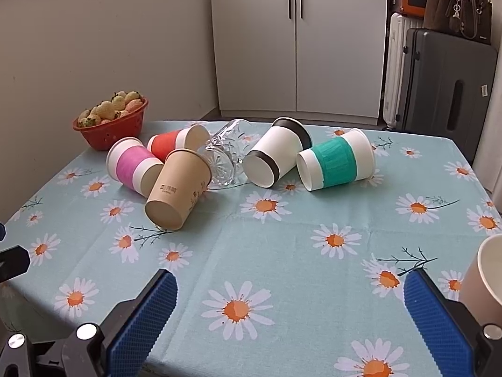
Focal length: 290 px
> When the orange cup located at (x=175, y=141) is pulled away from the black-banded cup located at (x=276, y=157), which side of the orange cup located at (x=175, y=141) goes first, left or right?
Left
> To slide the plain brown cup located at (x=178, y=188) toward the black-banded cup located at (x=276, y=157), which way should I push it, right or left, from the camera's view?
Right
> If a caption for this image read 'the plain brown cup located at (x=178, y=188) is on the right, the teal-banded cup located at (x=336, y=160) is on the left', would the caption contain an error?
Yes
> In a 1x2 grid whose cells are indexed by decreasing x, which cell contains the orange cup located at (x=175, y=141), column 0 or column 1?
Column 1
